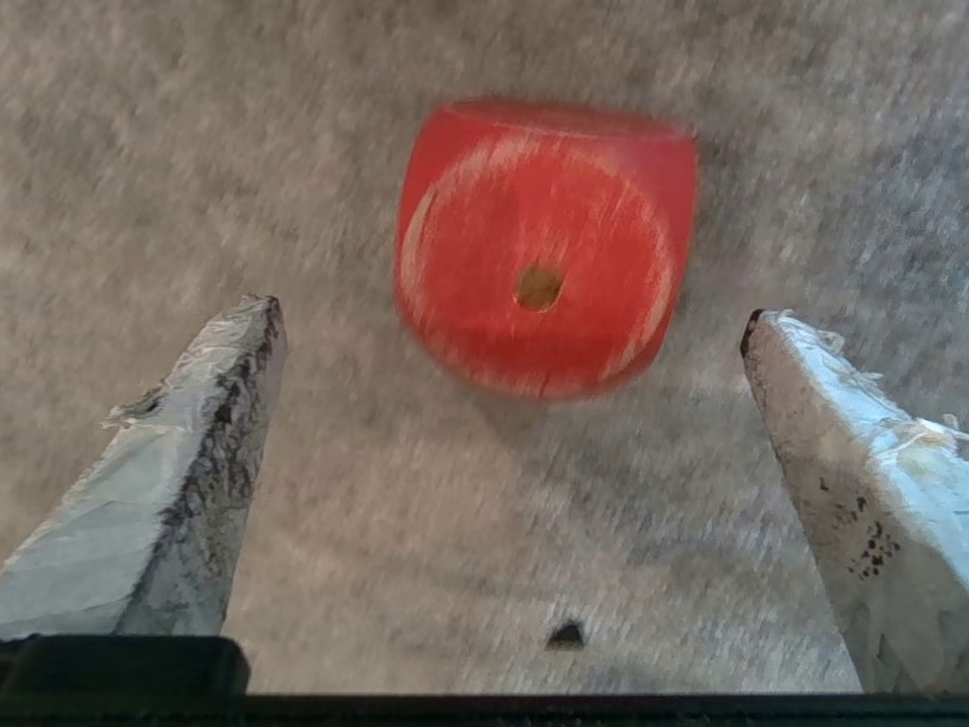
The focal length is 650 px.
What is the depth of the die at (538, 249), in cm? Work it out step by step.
Physical size ~ 5.4 cm
Endpoints: (396, 228), (683, 272)
Apparent size = sqrt((683 - 396)**2 + (272 - 228)**2) = 290 px
Distance = focal length * physical size / apparent size = 650 * 5.4 / 290 = 12.1 cm
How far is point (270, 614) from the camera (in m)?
0.248
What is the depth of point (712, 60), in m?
0.149
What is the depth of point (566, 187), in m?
0.115
